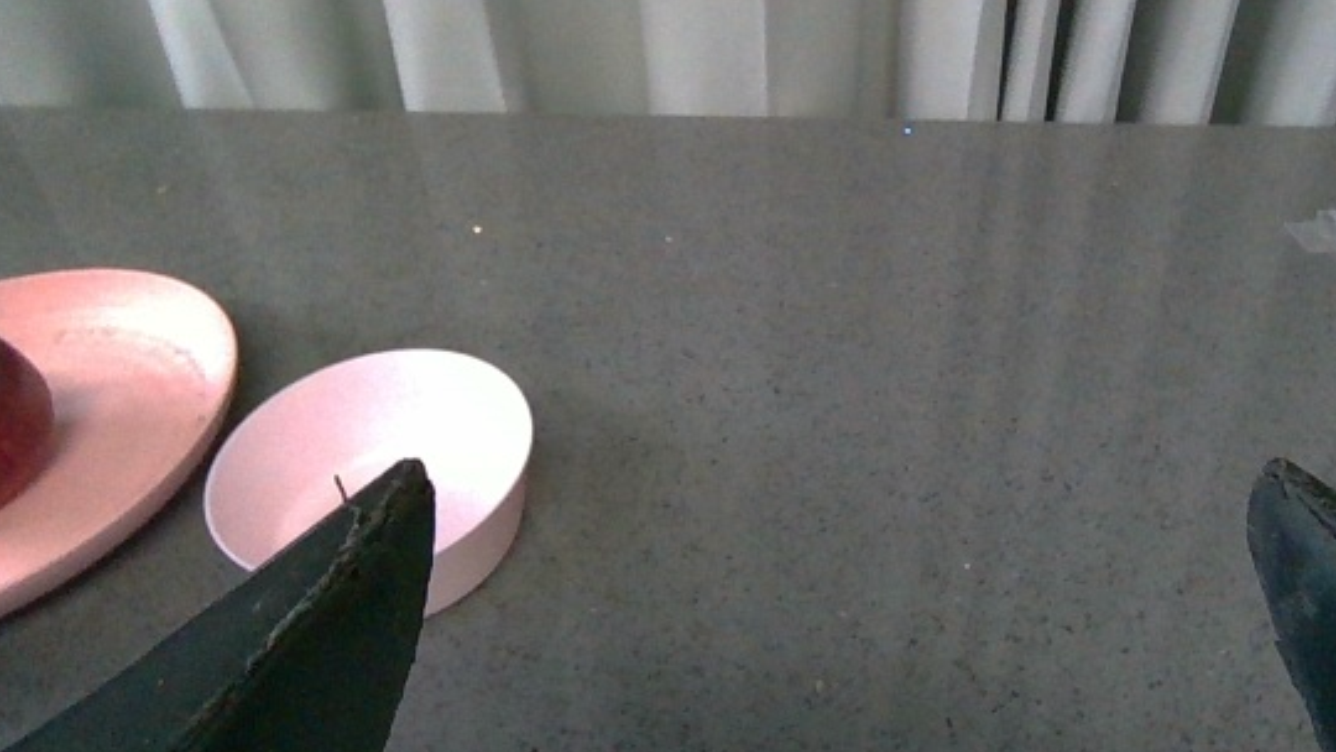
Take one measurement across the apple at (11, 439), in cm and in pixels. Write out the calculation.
Physical size ≈ 6.4 cm
Edges: (11, 345), (11, 498)
Apparent size = 498 - 345 = 153 px
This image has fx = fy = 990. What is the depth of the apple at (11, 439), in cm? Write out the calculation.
Depth = focal length · physical size / apparent size = 990 · 6.4 / 153 = 41.4 cm
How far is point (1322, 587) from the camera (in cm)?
8.8
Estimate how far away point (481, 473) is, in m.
0.412
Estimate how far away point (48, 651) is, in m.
0.354
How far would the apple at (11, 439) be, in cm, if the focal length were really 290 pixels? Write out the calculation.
Depth = focal length · physical size / apparent size = 290 · 6.4 / 153 = 12.1 cm
